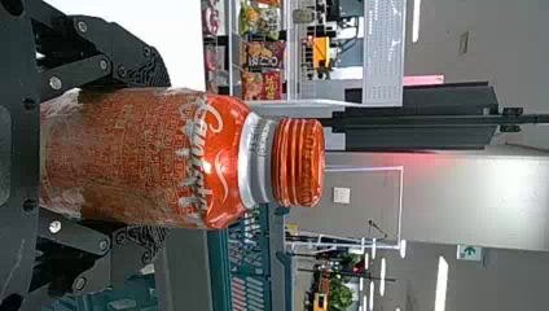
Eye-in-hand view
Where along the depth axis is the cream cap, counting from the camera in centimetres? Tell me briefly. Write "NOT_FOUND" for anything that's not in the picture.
NOT_FOUND

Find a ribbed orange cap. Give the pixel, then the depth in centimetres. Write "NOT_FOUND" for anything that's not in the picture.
(301, 163), 12 centimeters

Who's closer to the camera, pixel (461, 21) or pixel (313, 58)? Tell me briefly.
Pixel (461, 21) is nearer.

